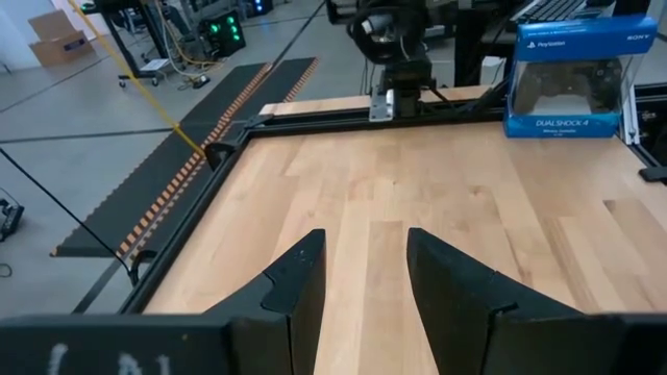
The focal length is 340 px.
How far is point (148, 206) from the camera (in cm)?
208.7
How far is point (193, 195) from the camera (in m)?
2.105
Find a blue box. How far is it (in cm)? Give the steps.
Pixel: (577, 55)
Endpoints: (581, 20), (581, 136)
Size in pixels = 136 - 20 = 116 px
Real size ≈ 19.2 cm
Distance from the camera = focal length · real size / size in pixels = 340 · 19.2 / 116 = 56.3 cm
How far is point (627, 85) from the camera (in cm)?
54.0
